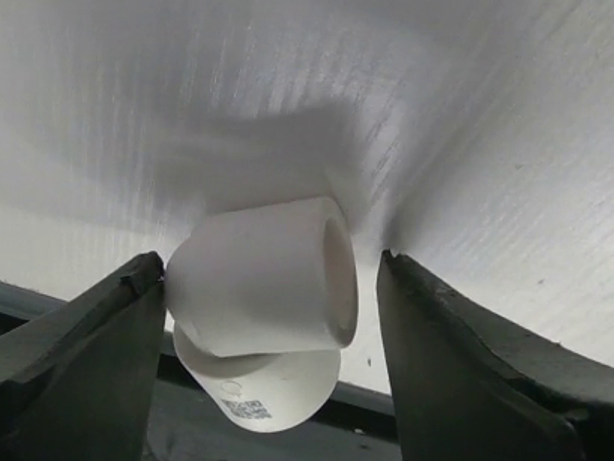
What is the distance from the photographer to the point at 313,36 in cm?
10.4

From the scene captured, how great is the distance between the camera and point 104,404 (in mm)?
96

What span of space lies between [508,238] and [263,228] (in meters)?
0.06

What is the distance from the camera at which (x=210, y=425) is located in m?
0.24

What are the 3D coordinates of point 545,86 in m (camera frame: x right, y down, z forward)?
(0.043, -0.026, 0.106)

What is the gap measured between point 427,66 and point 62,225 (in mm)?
111

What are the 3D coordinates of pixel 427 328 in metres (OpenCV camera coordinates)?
(0.020, 0.017, 0.103)

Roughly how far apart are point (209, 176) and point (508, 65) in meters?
0.07

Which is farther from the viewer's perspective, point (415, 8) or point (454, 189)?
point (454, 189)

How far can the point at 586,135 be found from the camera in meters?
0.11

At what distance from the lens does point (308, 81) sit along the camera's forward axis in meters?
0.11

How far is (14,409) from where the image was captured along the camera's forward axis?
2.50 inches

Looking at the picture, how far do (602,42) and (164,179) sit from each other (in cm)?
9.6

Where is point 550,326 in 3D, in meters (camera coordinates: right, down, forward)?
(0.066, 0.026, 0.165)

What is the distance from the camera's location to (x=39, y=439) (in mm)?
71

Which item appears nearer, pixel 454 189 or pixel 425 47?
pixel 425 47

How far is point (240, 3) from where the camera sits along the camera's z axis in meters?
0.10

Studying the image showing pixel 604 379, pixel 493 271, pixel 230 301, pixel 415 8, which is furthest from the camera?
pixel 493 271

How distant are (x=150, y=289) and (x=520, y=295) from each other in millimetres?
93

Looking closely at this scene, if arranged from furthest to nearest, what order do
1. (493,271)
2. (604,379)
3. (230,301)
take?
1. (493,271)
2. (230,301)
3. (604,379)

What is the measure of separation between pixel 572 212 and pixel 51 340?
0.11 metres

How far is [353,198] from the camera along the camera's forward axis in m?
0.14
